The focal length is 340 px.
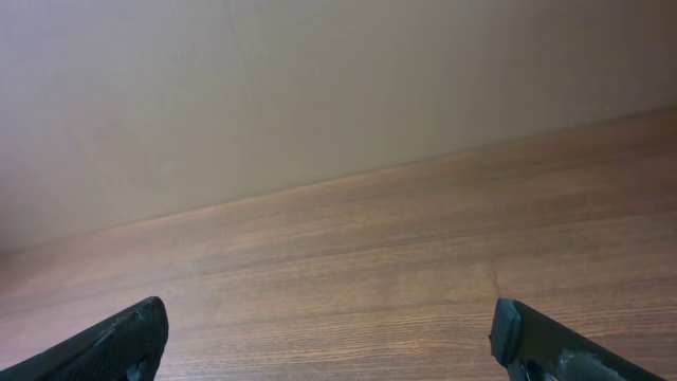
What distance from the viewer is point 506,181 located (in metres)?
0.469

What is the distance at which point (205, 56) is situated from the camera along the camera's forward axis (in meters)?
0.568

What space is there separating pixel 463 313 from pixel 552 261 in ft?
0.341

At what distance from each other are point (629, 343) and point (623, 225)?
0.145 meters

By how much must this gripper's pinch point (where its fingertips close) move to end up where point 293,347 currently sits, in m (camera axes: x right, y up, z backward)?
(-0.039, -0.114, -0.228)

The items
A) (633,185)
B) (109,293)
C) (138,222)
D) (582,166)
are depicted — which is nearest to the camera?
(633,185)

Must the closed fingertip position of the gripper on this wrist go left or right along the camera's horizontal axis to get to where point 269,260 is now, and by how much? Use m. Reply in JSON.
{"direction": "left", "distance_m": 0.089}

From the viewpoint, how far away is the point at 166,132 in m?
0.641

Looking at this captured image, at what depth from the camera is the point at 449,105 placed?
56.4 centimetres

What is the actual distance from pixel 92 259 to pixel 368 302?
1.866 ft

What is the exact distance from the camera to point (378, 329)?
1.028 ft

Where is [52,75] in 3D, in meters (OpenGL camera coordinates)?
(-0.509, 0.206, -0.612)

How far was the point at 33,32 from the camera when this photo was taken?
22.80 inches

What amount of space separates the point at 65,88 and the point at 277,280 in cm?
55.4

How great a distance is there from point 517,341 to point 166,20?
641 mm

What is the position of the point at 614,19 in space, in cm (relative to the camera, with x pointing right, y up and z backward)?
(39.8, 24.3, -48.4)

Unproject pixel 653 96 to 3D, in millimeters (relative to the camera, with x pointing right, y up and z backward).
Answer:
(491, 144, -525)

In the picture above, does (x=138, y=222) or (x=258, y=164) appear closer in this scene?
(x=258, y=164)

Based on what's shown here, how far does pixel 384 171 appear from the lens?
2.000 feet

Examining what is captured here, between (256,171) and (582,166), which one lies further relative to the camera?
(256,171)

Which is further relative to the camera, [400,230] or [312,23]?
[312,23]

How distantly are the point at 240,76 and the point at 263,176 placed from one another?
18.6 centimetres

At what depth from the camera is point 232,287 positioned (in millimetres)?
436

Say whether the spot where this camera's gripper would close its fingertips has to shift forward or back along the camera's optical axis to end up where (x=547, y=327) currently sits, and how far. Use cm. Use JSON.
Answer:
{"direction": "back", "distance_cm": 2.0}

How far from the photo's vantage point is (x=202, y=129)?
630 mm

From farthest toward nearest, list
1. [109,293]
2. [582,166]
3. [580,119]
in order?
[580,119] > [109,293] > [582,166]

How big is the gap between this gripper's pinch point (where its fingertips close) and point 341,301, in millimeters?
277
